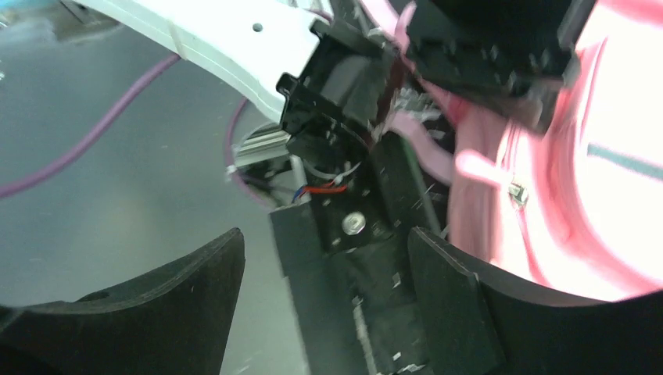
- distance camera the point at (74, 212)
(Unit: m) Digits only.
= 0.353
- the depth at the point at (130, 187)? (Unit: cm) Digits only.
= 35.7
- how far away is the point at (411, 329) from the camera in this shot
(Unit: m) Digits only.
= 0.298
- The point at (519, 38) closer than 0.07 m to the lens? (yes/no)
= no
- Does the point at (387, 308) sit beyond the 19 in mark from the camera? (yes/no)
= no
